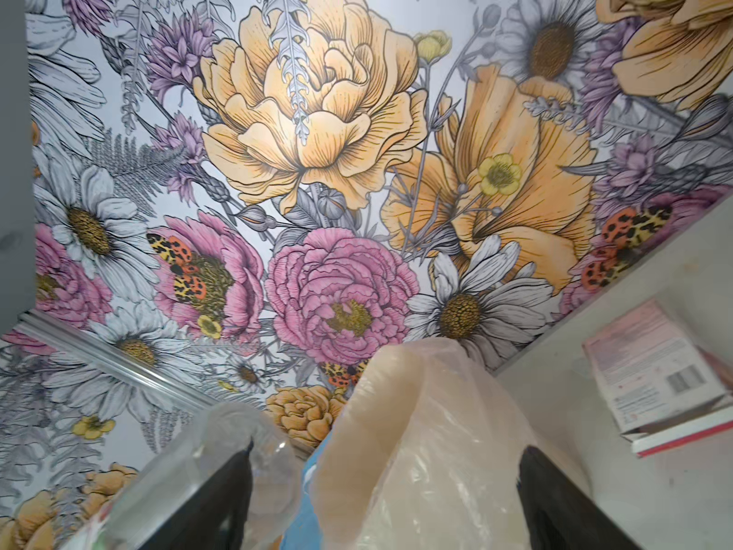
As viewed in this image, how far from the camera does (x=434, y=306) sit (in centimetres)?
60.3

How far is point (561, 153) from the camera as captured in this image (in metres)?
0.438

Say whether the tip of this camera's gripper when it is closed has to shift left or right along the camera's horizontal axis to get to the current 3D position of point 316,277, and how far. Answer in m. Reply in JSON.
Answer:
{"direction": "left", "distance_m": 0.104}

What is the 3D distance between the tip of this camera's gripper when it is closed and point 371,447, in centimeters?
39.7

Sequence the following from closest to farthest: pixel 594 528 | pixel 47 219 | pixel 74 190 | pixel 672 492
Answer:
pixel 594 528 → pixel 672 492 → pixel 74 190 → pixel 47 219

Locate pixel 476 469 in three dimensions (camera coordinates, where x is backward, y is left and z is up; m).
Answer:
(-0.251, -0.094, -0.154)

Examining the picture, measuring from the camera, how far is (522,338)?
0.601 metres

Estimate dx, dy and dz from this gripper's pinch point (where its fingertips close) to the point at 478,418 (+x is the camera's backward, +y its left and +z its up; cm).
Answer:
(-17.7, -9.7, -6.8)

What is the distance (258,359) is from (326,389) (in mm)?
181

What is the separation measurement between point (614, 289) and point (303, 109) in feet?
1.798

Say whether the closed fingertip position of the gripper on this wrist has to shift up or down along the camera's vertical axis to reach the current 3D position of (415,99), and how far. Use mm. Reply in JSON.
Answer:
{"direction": "up", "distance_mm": 285}

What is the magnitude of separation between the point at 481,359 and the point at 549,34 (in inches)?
20.56

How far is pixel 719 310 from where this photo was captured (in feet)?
1.082

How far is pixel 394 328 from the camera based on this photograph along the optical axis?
2.122 feet

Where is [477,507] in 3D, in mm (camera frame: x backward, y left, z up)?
(-246, -93, -181)

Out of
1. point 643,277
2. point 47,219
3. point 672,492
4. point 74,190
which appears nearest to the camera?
point 672,492

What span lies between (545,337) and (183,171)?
69.5cm

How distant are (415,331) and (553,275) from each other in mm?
277

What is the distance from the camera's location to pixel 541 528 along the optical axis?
7.8 cm

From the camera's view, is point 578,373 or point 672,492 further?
point 578,373

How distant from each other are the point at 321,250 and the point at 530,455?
0.528 meters

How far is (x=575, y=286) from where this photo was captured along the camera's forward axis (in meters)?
0.529

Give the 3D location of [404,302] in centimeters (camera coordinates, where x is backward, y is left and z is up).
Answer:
(-61.2, -7.8, -5.4)

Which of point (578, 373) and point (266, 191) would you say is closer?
point (578, 373)

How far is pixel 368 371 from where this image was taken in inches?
18.83

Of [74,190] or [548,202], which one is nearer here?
[548,202]

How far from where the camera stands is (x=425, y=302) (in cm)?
60.2
